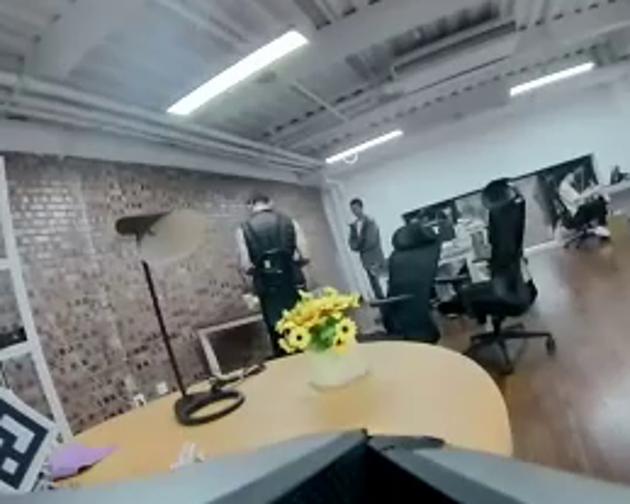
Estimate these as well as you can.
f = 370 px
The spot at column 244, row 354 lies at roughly 12.9 feet from the camera.
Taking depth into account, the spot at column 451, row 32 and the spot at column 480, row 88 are 4.6 feet apart.
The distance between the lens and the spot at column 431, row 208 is 17.0 feet.
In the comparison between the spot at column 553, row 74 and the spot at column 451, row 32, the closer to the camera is the spot at column 451, row 32.
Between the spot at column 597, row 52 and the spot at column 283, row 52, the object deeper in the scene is the spot at column 597, row 52.
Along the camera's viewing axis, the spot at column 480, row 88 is 15.2 feet out.
